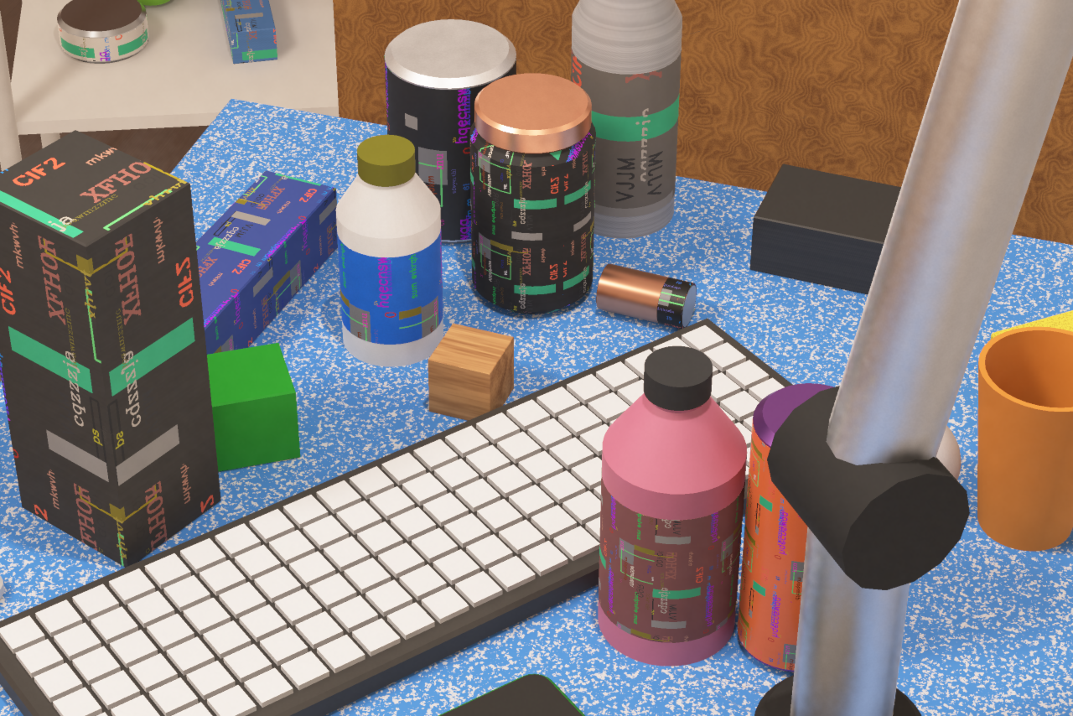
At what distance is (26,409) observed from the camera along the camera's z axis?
1167 millimetres

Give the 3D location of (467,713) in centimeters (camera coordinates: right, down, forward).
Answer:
(-3.1, 16.0, 109.3)

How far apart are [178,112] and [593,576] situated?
1.20m

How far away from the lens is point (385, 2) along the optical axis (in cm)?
169.7

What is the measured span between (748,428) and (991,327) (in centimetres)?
17.9

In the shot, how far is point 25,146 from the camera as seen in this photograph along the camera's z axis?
9.014 ft

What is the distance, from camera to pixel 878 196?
1380 millimetres

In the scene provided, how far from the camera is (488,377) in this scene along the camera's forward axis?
125.2 cm

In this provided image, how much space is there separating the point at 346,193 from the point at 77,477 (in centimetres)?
21.7

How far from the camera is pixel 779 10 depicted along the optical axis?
5.264ft

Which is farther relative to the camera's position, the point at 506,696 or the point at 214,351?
the point at 214,351

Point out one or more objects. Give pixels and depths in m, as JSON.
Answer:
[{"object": "bottle", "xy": [390, 257], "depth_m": 1.269}, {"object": "battery", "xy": [646, 296], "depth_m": 1.329}]

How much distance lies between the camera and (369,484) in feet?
3.96

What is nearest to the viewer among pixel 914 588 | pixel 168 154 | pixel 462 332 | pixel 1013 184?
pixel 1013 184

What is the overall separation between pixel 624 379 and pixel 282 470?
18.5 centimetres

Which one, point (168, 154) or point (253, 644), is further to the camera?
point (168, 154)

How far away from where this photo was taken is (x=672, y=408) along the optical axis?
1061mm

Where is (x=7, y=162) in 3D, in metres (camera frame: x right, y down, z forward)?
(-0.489, -0.181, 2.256)
